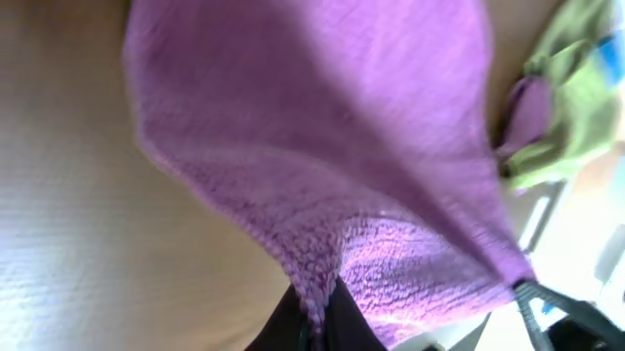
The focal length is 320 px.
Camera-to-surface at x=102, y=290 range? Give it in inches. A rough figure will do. That's 6 inches.
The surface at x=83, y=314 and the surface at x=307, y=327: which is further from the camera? That's the surface at x=83, y=314.
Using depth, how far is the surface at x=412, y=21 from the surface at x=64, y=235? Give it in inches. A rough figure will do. Straight line: 10 inches.
